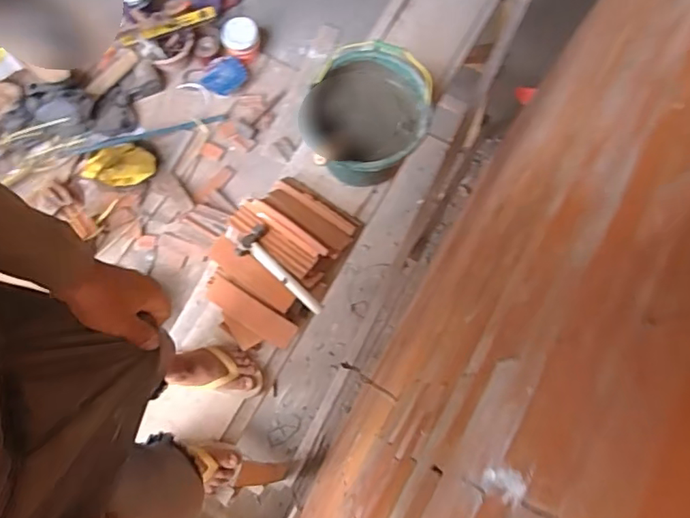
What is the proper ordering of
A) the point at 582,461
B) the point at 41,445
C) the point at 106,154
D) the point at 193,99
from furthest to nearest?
the point at 193,99 > the point at 106,154 > the point at 41,445 > the point at 582,461

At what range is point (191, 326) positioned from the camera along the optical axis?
4.309 feet

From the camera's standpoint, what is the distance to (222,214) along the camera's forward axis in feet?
7.895

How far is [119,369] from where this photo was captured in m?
0.512

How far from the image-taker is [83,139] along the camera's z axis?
2.444 m

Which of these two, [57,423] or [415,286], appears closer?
[57,423]

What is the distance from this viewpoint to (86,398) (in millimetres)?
476

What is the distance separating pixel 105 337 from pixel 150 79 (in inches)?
90.82

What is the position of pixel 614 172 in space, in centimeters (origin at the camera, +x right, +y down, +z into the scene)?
(26.5, -8.7, 55.1)

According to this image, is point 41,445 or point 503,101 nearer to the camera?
point 41,445

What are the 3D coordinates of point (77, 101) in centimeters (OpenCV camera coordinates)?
(-121.5, -71.6, 234.8)

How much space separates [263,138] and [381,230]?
0.716 m

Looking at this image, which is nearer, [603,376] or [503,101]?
[603,376]

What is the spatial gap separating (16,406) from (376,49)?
113.3 centimetres

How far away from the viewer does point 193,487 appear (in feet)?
2.704

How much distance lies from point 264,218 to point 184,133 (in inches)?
57.22

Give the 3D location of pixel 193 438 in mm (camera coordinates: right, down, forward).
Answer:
(-351, 411, 1235)

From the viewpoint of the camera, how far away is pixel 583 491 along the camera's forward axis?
0.293 meters

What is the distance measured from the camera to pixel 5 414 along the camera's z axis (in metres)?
0.387

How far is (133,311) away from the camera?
528 mm

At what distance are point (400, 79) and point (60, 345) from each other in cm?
103.8

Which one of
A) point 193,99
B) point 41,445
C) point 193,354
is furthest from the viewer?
point 193,99

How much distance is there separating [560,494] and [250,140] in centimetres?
239.5
